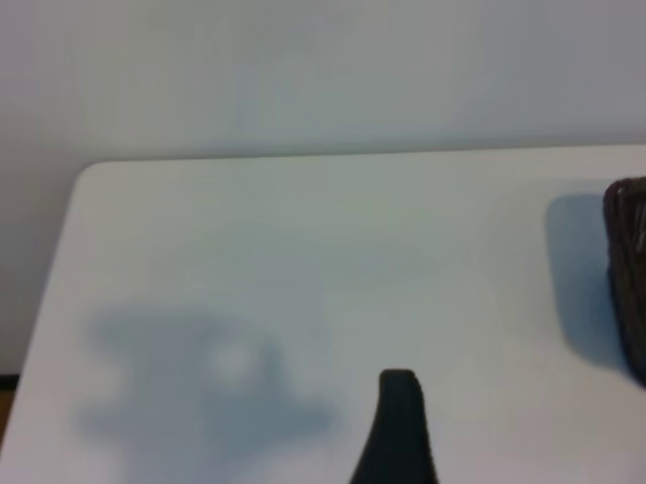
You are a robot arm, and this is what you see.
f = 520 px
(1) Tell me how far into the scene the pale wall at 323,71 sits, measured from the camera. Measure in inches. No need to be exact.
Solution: 22 inches.
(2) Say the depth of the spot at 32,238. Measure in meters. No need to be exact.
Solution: Maybe 0.76 meters.
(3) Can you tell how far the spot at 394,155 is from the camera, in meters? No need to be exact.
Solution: I'd say 0.64 meters.
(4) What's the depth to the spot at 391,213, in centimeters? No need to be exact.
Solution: That's 60 centimeters.
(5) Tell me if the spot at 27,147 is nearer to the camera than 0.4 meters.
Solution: No
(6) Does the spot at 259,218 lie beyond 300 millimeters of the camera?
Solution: Yes
